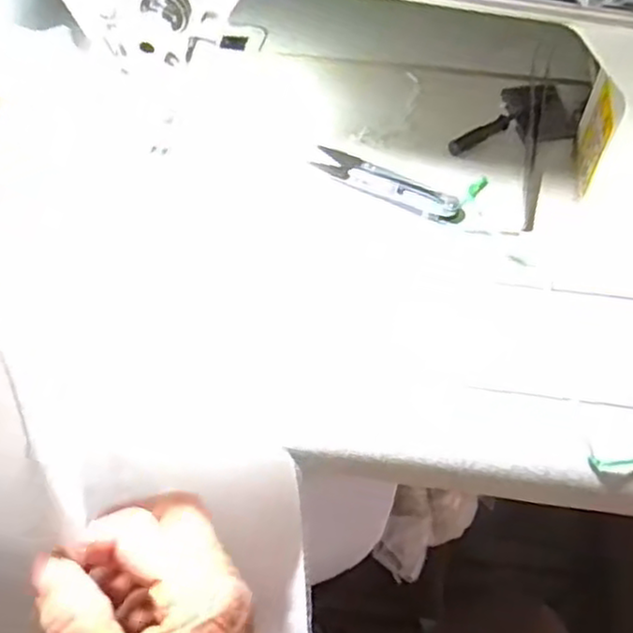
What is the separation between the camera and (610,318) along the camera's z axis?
0.376m

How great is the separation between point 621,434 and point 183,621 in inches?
8.66

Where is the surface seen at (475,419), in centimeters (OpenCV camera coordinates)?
(7.9, 5.1, 35.3)

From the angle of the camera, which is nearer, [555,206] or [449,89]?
[555,206]

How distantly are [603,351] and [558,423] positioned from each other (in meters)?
0.049

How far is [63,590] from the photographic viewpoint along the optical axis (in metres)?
0.248

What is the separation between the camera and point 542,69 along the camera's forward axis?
0.469 meters

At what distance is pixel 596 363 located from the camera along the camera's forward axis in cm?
35.8

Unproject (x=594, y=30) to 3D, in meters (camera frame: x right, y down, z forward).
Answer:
(0.126, -0.130, 0.327)

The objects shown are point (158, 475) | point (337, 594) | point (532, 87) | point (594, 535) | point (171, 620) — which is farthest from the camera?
point (337, 594)

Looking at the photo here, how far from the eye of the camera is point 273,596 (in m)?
0.319

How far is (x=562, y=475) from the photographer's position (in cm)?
34.1

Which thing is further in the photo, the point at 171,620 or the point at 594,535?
the point at 594,535

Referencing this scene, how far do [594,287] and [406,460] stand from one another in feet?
0.465

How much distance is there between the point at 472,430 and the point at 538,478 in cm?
3.9

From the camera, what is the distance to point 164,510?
0.932ft

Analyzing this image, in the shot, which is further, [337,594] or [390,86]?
[337,594]

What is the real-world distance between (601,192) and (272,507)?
0.820 ft

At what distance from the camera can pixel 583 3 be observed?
0.288 meters

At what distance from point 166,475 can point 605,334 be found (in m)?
0.231

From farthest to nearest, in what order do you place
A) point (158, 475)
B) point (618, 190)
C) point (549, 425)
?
point (618, 190) → point (549, 425) → point (158, 475)

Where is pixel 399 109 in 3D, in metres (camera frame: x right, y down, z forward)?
(0.054, -0.135, 0.471)

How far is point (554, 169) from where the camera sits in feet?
1.438
